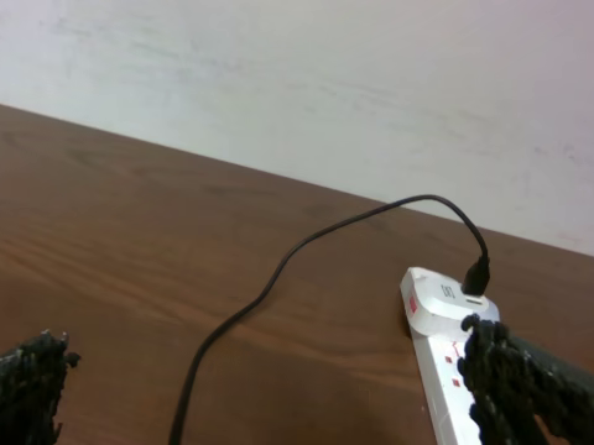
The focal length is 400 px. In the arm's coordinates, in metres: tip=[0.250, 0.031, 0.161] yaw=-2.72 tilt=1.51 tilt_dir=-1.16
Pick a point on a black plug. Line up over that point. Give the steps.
Black plug: pixel (478, 276)
Going straight down, the gripper lands: below the image
Error right in the image: about 0.202 m
Error up in the image: about 0.205 m
Image right, in the arm's axes = (cos(yaw), sin(yaw)) = (cos(-2.72), sin(-2.72)) = (-0.912, -0.409)
Image up, in the arm's axes = (-sin(yaw), cos(yaw)) = (0.409, -0.912)
Move = error right * image right + error up * image up = 0.202 * (-0.912, -0.409) + 0.205 * (0.409, -0.912) = (-0.100, -0.270) m
New position = tip + move = (0.250, 0.031) + (-0.100, -0.270) = (0.150, -0.239) m
Length of the move = sqrt((-0.100)^2 + (-0.270)^2) = 0.288 m
Already lined up (within 0.02 m)? 0.288 >= 0.02, so no
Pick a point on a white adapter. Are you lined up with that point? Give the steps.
White adapter: pixel (437, 304)
Going straight down, the gripper lands: below the image
Error right in the image: about 0.168 m
Error up in the image: about 0.189 m
Image right, in the arm's axes = (cos(yaw), sin(yaw)) = (cos(-2.72), sin(-2.72)) = (-0.912, -0.409)
Image up, in the arm's axes = (-sin(yaw), cos(yaw)) = (0.409, -0.912)
Move = error right * image right + error up * image up = 0.168 * (-0.912, -0.409) + 0.189 * (0.409, -0.912) = (-0.076, -0.241) m
New position = tip + move = (0.250, 0.031) + (-0.076, -0.241) = (0.174, -0.210) m
Length of the move = sqrt((-0.076)^2 + (-0.241)^2) = 0.253 m
Lined up (within 0.02 m)? 0.253 >= 0.02, so no
